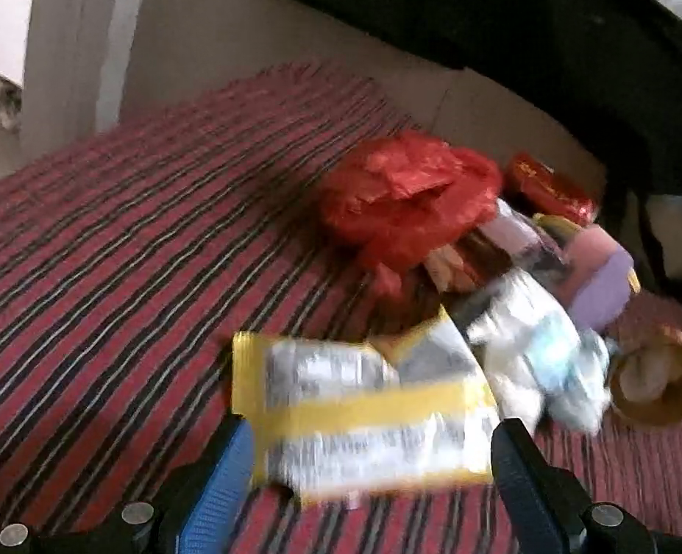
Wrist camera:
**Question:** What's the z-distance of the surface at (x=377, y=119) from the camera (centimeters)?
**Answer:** 47.7 centimeters

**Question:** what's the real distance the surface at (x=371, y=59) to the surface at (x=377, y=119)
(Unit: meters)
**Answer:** 0.103 meters

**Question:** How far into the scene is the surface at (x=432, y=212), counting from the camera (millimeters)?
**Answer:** 225 millimeters

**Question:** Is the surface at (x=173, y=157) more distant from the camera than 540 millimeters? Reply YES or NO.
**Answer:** NO

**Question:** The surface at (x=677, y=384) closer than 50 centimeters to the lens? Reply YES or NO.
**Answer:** YES

